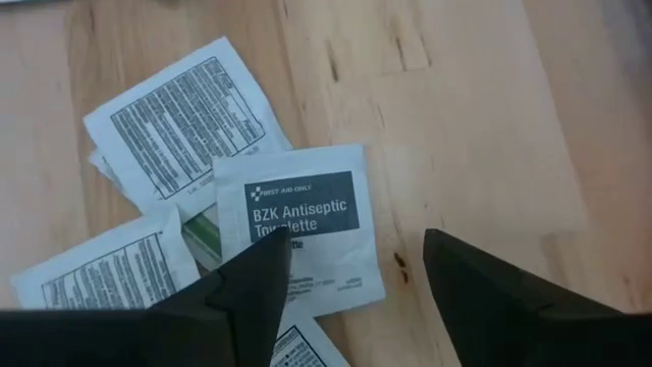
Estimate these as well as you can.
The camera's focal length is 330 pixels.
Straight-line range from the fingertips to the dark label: 0.02 meters.
